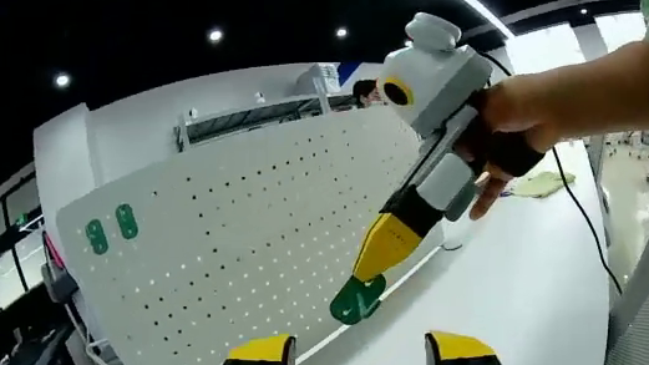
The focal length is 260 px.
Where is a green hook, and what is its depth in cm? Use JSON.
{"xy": [356, 299], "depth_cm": 16.9}
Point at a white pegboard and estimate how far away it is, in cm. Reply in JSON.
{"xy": [237, 244], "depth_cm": 34.1}
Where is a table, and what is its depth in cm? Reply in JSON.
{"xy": [523, 269], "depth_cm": 41.1}
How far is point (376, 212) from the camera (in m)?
0.510
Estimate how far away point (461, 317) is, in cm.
37.1
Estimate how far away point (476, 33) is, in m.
3.797
